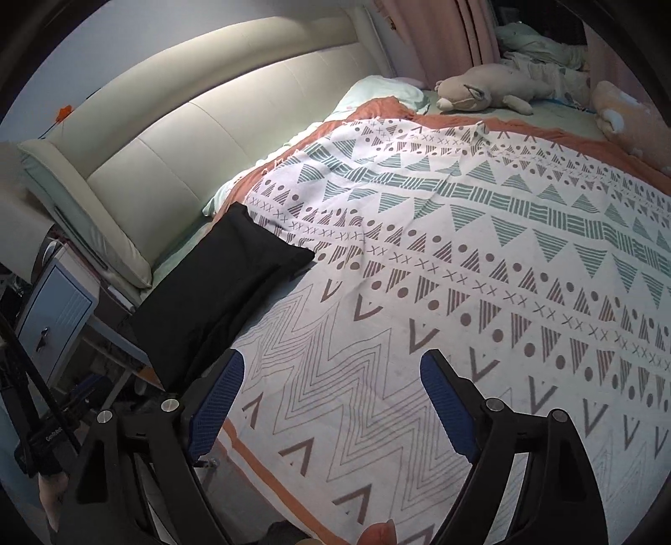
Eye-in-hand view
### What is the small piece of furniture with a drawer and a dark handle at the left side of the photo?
It appears to be a nightstand.

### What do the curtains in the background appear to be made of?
Fabric

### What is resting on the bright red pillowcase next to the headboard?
The pillowcase near the headboard is black, not bright red, and nothing is resting on it.

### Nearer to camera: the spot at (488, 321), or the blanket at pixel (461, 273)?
The spot at (488, 321).

